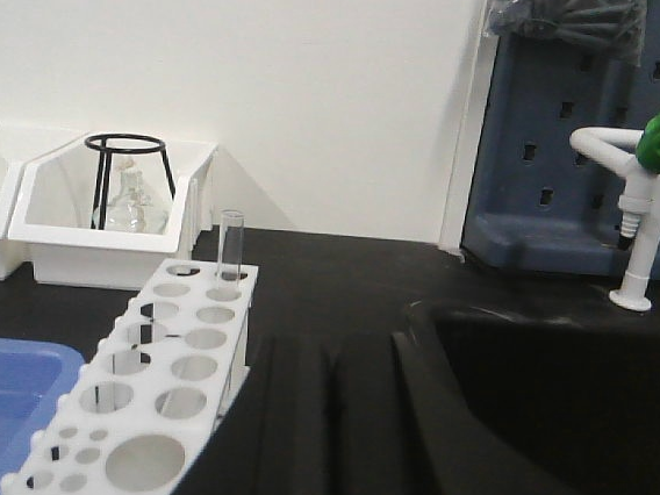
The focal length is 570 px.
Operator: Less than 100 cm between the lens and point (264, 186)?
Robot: Yes
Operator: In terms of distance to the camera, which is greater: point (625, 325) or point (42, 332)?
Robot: point (625, 325)
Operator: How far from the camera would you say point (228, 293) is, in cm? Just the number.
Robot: 38.2
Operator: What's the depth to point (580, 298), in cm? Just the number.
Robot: 67.2
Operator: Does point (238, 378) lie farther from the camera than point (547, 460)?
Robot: No
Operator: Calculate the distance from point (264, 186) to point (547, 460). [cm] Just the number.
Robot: 47.7
